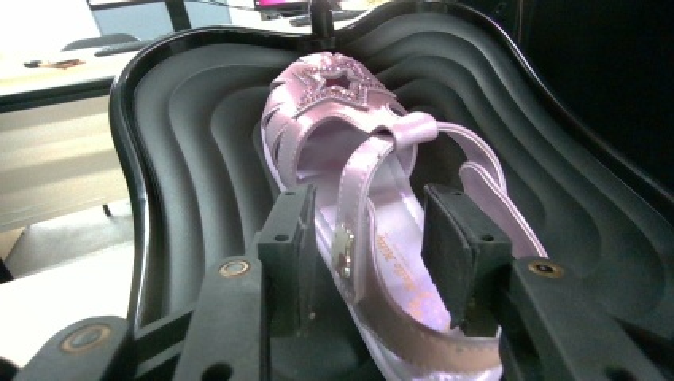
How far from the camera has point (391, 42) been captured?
0.26m

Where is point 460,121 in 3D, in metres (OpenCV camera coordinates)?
(0.082, -0.047, 0.232)

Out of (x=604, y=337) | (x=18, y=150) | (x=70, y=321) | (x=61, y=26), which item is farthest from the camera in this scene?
(x=61, y=26)

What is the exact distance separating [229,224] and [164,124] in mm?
82

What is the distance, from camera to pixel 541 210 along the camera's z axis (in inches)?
7.40

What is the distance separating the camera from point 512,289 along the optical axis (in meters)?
0.07

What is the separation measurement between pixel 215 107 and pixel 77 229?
89.92 inches

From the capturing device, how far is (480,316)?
7.7 centimetres

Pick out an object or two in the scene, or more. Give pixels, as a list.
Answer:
- lilac sandal (342, 135)

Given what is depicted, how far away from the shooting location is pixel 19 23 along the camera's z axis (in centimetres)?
149.3

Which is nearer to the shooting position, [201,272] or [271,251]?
[271,251]

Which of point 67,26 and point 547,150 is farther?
point 67,26

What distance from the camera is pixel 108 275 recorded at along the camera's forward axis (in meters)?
0.36

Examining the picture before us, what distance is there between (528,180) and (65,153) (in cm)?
169.6

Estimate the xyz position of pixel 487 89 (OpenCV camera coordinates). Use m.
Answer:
(0.107, -0.072, 0.245)

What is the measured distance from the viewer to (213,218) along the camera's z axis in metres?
0.18

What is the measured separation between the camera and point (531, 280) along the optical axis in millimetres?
66

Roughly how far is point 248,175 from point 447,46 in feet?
0.59
